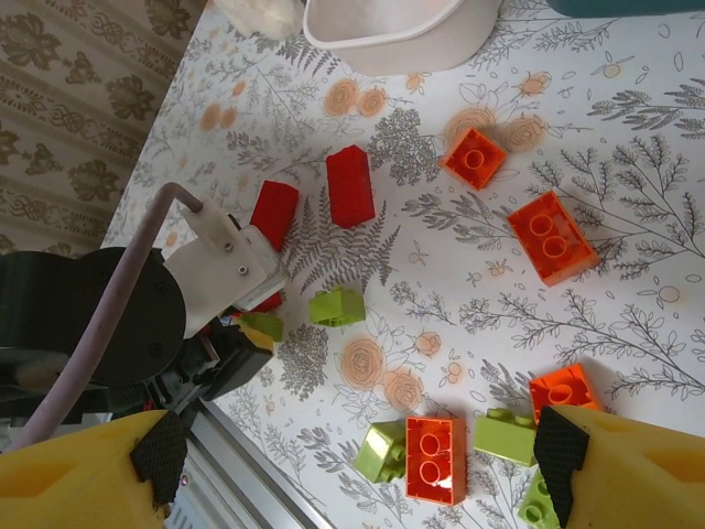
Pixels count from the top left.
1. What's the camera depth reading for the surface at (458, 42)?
The distance between the lens and the surface at (458, 42) is 31.5 cm.
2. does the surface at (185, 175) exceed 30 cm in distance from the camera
Yes.
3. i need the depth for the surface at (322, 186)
The surface at (322, 186) lies at roughly 40.1 cm from the camera.
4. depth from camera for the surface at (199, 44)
The surface at (199, 44) lies at roughly 61.0 cm from the camera.
